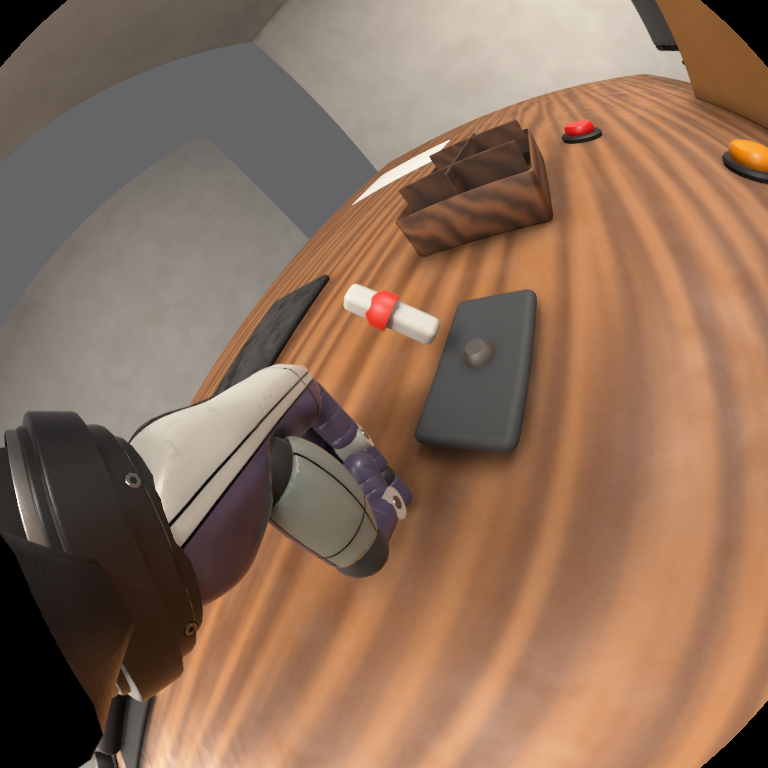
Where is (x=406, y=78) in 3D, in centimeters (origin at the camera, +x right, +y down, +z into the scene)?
(21.8, -295.5, 181.5)

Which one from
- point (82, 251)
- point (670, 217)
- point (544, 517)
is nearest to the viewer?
point (544, 517)

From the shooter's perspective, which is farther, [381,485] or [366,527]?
[381,485]

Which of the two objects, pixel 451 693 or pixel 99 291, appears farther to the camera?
pixel 99 291

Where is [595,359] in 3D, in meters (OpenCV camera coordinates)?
(0.114, -0.013, 0.134)

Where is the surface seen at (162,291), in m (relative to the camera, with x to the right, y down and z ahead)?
(-2.757, -1.151, 2.901)

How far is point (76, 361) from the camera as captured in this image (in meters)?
2.098

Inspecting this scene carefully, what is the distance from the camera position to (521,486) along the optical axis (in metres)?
0.125

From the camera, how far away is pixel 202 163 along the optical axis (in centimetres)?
304.6

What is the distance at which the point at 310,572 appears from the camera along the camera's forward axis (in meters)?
0.165

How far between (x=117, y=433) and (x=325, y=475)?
392.4 cm

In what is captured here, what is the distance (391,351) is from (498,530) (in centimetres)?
17.0

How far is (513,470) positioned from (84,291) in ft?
13.839

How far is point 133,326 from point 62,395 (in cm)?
122.9

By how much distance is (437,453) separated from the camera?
0.545 ft

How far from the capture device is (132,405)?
2.637m

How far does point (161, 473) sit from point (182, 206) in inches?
184.16

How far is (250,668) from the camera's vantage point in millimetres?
134

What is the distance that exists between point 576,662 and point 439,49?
3447mm

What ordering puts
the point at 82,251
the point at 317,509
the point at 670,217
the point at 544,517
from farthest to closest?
the point at 82,251 → the point at 670,217 → the point at 544,517 → the point at 317,509

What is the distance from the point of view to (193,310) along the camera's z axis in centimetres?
322.9

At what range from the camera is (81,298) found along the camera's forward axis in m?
2.098
